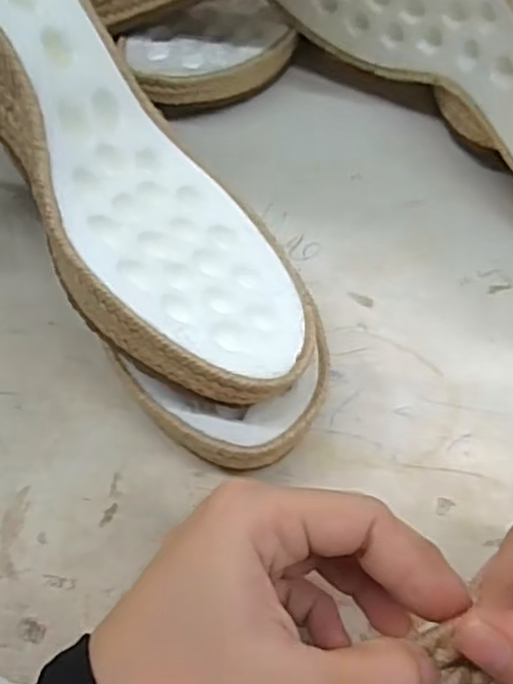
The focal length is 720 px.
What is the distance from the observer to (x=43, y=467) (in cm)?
28.2

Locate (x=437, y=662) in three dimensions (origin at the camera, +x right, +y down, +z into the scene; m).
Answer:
(0.052, 0.092, 0.197)

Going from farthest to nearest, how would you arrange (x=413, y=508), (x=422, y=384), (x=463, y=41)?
(x=463, y=41)
(x=422, y=384)
(x=413, y=508)

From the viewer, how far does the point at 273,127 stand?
401 millimetres

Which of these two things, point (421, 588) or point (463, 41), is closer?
point (421, 588)

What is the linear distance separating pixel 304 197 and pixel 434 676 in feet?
0.804

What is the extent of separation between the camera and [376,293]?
0.340m

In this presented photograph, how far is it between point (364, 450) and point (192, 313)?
0.092m

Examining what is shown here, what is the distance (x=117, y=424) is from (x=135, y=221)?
81 mm

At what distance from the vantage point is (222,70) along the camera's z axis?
392mm

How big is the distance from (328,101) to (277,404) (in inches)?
8.33

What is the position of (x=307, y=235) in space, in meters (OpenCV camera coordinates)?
(0.025, -0.050, 0.360)

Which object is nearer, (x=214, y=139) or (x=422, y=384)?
(x=422, y=384)

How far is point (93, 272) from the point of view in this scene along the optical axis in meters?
0.247

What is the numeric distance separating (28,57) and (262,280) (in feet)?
0.372

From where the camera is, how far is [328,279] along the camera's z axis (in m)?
0.344

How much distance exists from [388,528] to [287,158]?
24.0 centimetres

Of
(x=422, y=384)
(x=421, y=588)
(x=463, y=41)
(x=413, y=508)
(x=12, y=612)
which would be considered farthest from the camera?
(x=463, y=41)

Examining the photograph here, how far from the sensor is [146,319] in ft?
0.797

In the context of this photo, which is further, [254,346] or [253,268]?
[253,268]

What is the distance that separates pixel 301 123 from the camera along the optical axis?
0.403 metres

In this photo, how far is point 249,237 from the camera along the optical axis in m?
0.295

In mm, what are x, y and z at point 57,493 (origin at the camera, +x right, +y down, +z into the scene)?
(-78, 60, 276)
